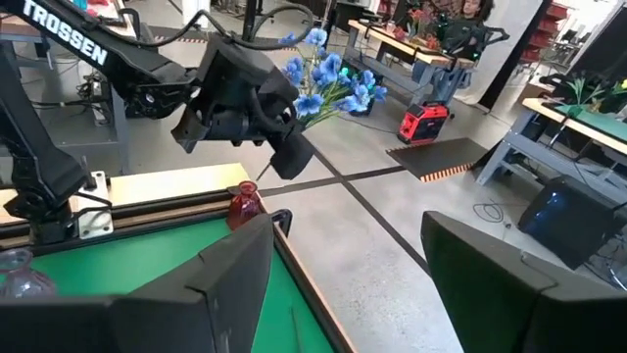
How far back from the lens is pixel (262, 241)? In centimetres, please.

9.0 cm

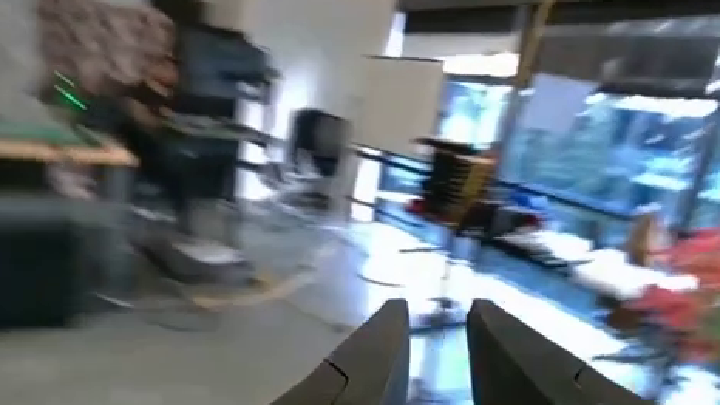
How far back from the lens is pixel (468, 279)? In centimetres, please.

393.1 cm

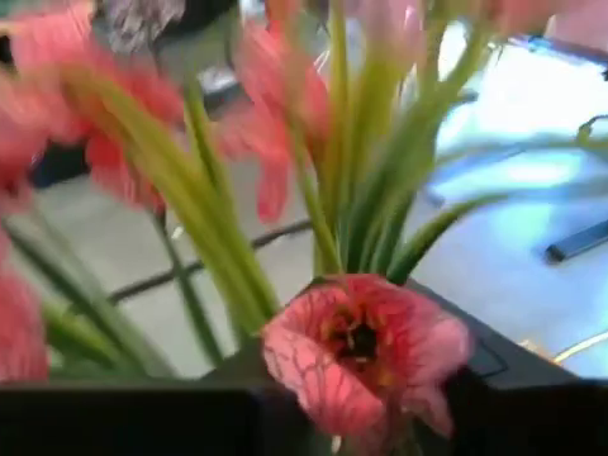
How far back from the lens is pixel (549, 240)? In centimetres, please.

161.9 cm

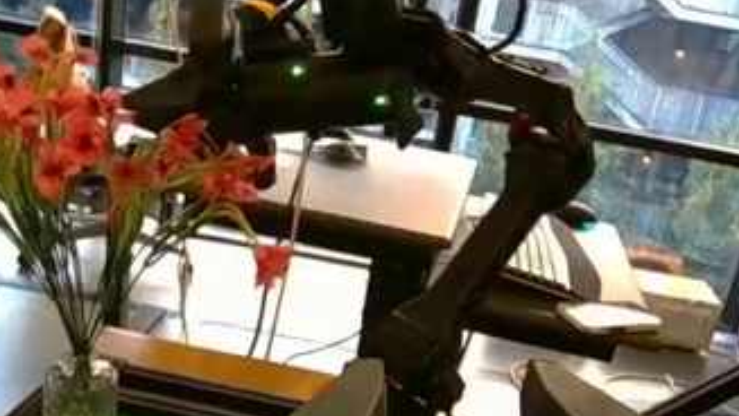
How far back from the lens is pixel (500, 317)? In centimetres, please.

103.5 cm

